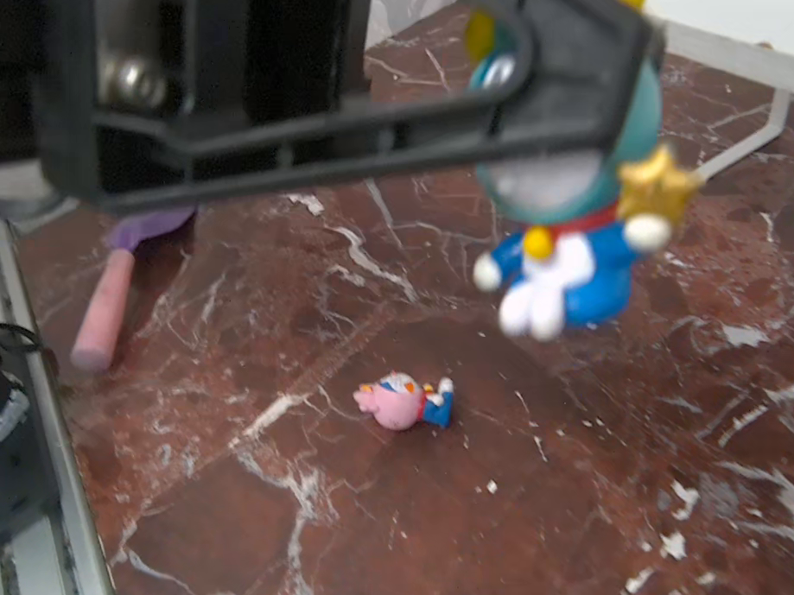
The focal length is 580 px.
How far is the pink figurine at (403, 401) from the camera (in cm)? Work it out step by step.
Real size ≈ 5.1 cm
Endpoints: (356, 401), (452, 401)
Size in the image = 452 - 356 = 96 px
Depth = focal length · real size / size in the image = 580 · 5.1 / 96 = 30.8 cm
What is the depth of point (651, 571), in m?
0.249
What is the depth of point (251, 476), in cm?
33.0
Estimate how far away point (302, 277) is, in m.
0.440
